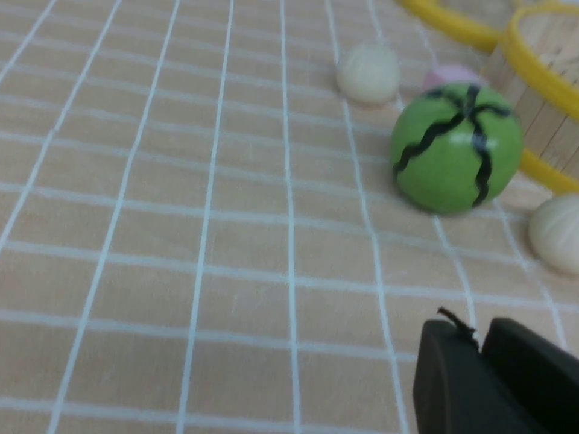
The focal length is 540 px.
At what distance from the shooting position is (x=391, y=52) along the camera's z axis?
1.394 ft

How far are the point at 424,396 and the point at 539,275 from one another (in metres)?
0.25

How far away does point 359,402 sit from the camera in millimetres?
240

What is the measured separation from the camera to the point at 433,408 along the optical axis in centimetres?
10.4

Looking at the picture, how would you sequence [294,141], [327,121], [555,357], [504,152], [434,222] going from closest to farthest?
[555,357], [504,152], [434,222], [294,141], [327,121]

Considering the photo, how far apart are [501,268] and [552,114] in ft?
0.42

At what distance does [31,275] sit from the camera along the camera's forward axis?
247 millimetres

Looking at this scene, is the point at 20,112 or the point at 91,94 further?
the point at 91,94

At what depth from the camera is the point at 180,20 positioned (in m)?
0.46

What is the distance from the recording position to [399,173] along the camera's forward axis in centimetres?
33.4

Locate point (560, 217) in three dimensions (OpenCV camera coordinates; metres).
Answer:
(0.157, 0.000, 0.328)

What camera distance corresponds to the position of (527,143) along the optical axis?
1.323 feet

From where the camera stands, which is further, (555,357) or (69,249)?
(69,249)

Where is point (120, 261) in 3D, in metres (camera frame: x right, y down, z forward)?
(-0.084, 0.022, 0.265)

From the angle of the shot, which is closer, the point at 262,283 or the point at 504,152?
the point at 262,283

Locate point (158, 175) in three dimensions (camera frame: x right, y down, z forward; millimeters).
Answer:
(-77, -24, 315)

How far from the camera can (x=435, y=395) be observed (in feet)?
0.34

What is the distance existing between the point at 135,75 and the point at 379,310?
24.3cm

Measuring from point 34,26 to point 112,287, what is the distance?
0.842 ft

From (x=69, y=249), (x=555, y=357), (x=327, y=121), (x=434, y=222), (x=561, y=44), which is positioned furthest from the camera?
(x=561, y=44)

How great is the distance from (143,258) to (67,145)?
9.8 centimetres

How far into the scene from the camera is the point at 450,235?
33.7 centimetres

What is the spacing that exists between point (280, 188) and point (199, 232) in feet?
0.21
